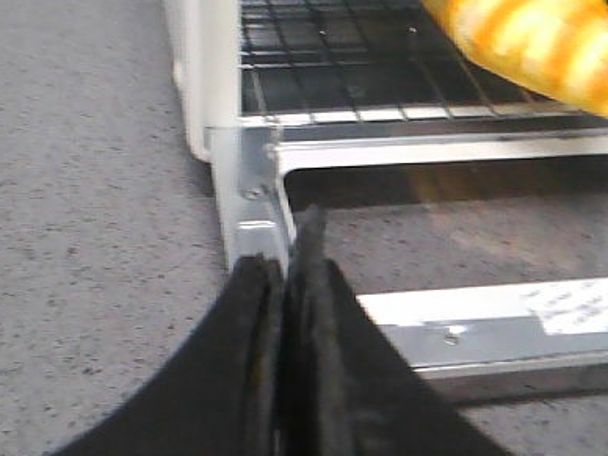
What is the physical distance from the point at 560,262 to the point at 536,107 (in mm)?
93

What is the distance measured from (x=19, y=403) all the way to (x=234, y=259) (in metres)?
0.102

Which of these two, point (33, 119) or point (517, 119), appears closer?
point (517, 119)

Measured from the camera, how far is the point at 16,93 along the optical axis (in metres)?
0.496

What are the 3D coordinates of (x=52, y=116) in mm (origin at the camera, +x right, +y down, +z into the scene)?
(-158, -70, 478)

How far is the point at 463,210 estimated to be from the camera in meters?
0.430

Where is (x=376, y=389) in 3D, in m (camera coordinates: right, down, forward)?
(0.008, 0.016, 0.082)

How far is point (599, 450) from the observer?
12.62 inches

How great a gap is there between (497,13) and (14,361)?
27.6cm

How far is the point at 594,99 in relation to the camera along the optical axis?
14.41 inches

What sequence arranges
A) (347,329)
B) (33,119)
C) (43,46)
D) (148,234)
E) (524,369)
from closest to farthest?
1. (347,329)
2. (524,369)
3. (148,234)
4. (33,119)
5. (43,46)

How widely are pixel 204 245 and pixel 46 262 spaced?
0.253 feet

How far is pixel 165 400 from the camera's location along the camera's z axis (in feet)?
0.259

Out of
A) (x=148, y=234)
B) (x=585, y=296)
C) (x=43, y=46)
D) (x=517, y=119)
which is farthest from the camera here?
(x=43, y=46)

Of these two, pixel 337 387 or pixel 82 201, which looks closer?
pixel 337 387

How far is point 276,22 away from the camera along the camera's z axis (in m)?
0.540

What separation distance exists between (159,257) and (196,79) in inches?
3.59

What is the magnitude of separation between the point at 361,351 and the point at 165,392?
23 millimetres

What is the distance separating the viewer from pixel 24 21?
0.577 metres

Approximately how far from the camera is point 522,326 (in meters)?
0.322

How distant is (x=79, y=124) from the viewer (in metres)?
0.474

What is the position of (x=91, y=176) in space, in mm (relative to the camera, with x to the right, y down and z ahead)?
(-120, -29, 435)

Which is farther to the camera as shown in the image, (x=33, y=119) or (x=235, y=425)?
(x=33, y=119)
